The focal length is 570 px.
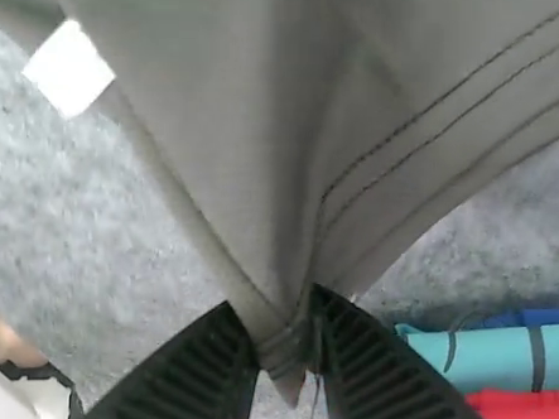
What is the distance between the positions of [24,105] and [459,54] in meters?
0.135

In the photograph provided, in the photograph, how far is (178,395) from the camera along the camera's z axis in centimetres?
9.6

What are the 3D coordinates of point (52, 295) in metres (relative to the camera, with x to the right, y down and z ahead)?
(-0.088, 0.034, 0.232)

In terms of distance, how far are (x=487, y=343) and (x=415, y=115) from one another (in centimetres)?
7.3

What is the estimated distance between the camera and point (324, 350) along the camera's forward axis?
11.1 cm

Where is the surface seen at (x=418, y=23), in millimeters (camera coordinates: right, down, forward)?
(33, -44, 132)

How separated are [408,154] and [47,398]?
7.76 inches

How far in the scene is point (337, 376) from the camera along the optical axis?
10.1 cm

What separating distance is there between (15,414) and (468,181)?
18.9 centimetres

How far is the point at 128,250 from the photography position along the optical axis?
0.693ft

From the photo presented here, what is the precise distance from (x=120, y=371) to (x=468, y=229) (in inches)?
6.19

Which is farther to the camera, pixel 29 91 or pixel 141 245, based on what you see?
pixel 141 245

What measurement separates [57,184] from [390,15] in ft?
0.425

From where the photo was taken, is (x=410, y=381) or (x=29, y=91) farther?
(x=29, y=91)

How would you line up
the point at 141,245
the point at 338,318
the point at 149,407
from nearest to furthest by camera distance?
the point at 149,407, the point at 338,318, the point at 141,245

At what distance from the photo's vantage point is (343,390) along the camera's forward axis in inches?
3.82

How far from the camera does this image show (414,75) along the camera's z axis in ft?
0.449

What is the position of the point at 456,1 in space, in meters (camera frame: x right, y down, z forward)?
(0.041, -0.048, 0.128)

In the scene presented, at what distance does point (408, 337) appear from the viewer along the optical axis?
0.174 meters

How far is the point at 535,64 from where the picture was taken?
0.428 ft

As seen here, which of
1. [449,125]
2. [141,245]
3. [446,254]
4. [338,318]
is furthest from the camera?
[141,245]

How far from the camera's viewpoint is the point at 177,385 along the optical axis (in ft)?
0.321

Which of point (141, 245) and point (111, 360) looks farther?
point (111, 360)
